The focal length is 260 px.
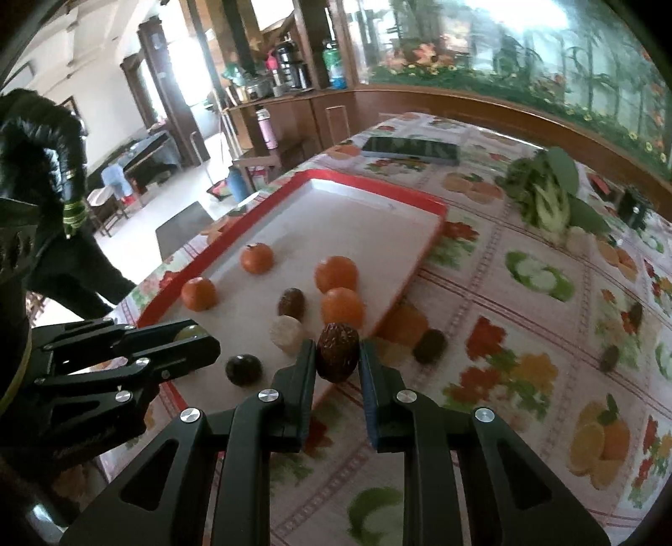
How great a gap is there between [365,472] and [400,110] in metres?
1.367

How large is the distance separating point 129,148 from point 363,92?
11.200ft

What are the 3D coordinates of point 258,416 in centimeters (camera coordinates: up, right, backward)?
(-4.1, -2.3, -6.7)

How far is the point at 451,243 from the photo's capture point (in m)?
0.241

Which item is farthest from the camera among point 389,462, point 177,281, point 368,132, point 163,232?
point 163,232

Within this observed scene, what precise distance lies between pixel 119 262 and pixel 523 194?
2.816m

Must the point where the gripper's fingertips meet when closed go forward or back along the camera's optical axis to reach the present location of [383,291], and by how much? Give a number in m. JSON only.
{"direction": "forward", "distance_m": 0.089}

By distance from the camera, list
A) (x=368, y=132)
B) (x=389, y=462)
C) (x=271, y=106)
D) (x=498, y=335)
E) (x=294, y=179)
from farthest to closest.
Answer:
(x=271, y=106)
(x=368, y=132)
(x=294, y=179)
(x=498, y=335)
(x=389, y=462)

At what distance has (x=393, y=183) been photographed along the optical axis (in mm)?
332

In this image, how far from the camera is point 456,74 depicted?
78.8cm

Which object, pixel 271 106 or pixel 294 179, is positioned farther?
pixel 271 106

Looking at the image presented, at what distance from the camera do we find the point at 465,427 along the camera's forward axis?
65 mm

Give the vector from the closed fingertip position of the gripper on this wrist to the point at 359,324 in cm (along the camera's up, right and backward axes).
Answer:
(0.5, 1.7, -5.5)

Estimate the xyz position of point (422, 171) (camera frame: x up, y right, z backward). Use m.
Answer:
(0.160, 0.130, -0.343)

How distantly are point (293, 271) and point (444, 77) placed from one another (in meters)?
1.211

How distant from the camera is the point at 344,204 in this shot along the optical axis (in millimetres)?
309

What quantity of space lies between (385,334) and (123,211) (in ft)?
12.781

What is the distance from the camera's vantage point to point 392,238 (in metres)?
0.257

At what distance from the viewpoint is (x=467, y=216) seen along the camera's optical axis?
0.264m

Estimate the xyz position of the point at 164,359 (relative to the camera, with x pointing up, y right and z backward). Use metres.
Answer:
(-0.040, -0.085, -0.105)

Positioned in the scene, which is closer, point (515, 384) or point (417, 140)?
point (515, 384)

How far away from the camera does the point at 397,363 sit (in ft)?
0.582

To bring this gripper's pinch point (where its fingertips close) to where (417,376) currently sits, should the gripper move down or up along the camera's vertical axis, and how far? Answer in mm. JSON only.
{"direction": "down", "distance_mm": 32}

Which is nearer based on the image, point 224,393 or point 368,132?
point 224,393

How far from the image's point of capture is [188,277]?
25.2cm

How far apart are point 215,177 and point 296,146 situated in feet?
5.299

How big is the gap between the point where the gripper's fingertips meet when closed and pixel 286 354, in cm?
7.9
